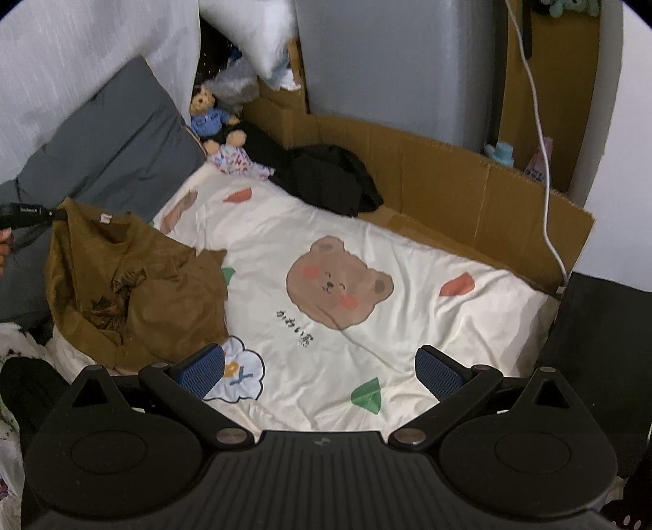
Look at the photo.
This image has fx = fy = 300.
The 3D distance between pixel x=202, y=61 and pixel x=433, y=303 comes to 101 centimeters.
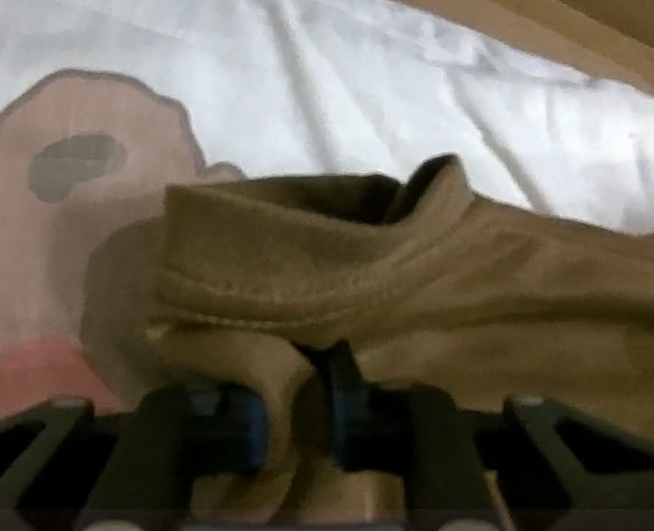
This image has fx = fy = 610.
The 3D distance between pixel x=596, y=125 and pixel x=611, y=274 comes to 9 centimeters.
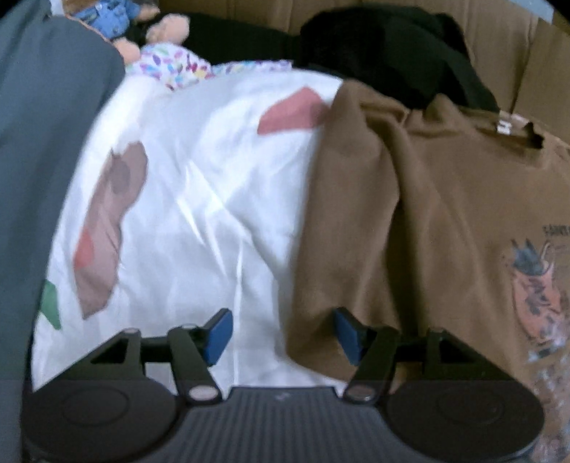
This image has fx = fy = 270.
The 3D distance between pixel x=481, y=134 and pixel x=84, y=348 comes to 49 centimeters.
